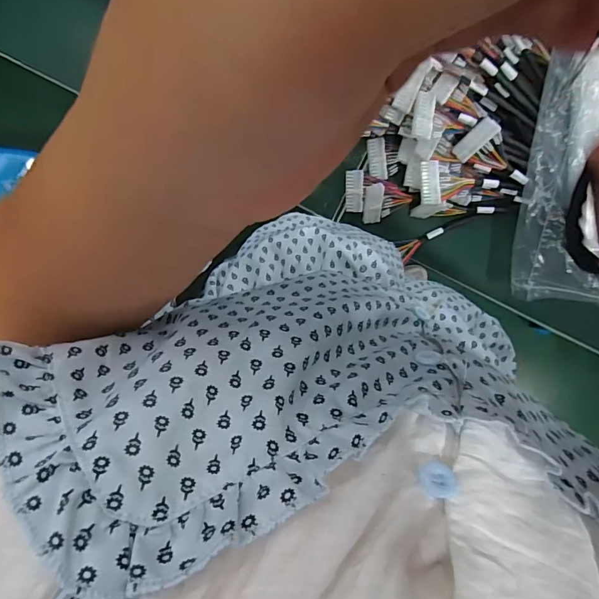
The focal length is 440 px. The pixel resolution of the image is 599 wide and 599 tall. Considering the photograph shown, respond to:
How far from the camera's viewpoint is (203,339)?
0.579ft

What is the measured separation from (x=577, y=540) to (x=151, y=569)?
0.135 meters

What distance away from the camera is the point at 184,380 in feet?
0.512

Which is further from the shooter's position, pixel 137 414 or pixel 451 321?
pixel 451 321

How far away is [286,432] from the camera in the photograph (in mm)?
154

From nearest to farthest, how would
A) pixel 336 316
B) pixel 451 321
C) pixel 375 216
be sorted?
1. pixel 336 316
2. pixel 451 321
3. pixel 375 216

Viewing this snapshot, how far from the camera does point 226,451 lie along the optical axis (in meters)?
0.146

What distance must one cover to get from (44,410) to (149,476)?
1.90 inches

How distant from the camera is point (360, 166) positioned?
0.562 meters

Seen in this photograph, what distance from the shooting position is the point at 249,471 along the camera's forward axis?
0.463 ft

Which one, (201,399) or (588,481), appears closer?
(201,399)

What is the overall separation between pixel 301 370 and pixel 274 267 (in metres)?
0.189

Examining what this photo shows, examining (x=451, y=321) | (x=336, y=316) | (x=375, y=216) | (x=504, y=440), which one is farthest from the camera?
(x=375, y=216)

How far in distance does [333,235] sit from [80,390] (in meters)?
0.238

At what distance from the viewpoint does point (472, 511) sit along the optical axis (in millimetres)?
146

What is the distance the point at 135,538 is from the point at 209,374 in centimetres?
5.7

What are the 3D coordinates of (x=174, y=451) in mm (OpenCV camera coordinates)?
(-41, 49, 141)

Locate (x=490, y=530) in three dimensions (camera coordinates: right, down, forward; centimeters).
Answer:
(6.3, 7.5, 14.4)

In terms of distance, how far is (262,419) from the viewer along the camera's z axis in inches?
5.93

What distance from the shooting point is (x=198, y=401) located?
15.4cm

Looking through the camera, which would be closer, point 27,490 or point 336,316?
point 27,490

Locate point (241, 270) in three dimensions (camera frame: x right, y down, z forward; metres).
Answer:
(-0.048, -0.023, 0.357)

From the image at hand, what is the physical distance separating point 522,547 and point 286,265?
0.814ft
